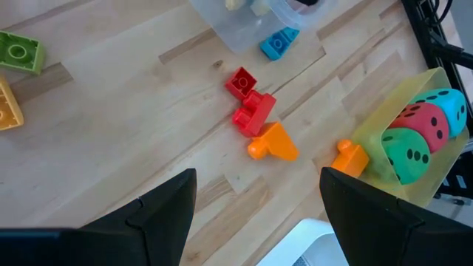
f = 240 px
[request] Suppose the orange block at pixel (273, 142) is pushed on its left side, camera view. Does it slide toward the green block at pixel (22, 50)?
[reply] no
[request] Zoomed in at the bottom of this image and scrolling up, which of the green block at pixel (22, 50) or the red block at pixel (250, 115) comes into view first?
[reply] the red block
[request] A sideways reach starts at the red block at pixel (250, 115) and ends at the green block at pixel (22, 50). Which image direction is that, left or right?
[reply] left
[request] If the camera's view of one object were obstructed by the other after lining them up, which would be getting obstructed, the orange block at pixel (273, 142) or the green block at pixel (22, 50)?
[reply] the orange block
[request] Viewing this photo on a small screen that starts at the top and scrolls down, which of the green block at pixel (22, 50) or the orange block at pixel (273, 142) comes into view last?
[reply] the orange block
